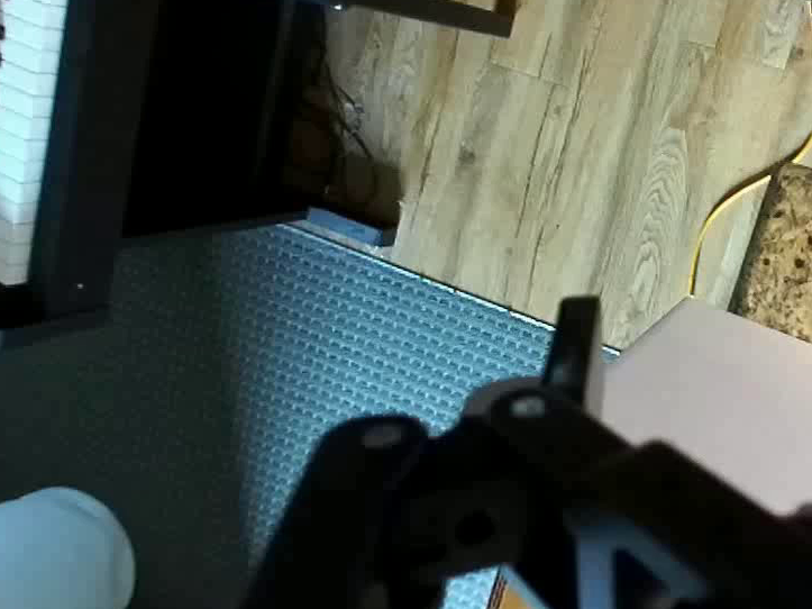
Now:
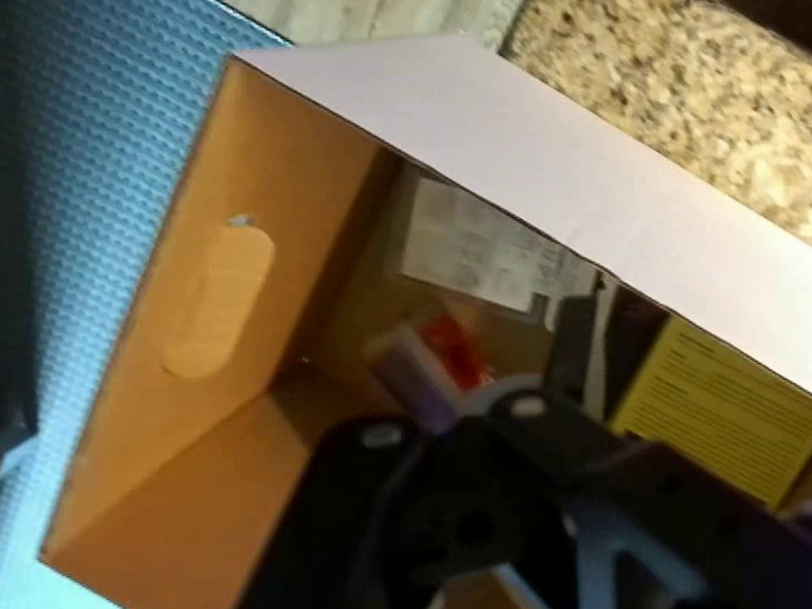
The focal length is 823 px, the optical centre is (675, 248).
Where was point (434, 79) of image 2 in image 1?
[709, 376]
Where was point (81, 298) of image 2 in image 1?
hidden
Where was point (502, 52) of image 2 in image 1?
[735, 309]
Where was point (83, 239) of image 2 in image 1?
hidden
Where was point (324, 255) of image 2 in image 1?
hidden
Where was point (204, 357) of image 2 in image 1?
out of view
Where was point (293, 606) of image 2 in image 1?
on the gripper
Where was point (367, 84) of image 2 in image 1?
[666, 413]
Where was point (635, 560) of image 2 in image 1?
on the gripper
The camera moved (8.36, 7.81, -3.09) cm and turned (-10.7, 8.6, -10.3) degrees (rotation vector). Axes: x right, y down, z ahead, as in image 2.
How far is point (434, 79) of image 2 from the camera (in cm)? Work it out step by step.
Match in image 1: (709, 376)
Lens distortion: small
Corrected for the turn = (709, 376) rotated by (10.7, -8.6, 10.3) degrees = (576, 215)
Disparity in x = 576 - 434 = 142 px
Pixels from centre = 576 - 675 = -99 px
Depth = (focal length * move right - pixels from centre * move ahead) / disparity = (823 * 8.36 - (-99) * (-3.09)) / 142 = (6880.28 - 305.91) / 142 = 6574.37 / 142 = 46.3 cm
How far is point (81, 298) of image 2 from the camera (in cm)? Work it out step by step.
Match in image 1: hidden, so can't triangulate
Depth: about 173.4 cm
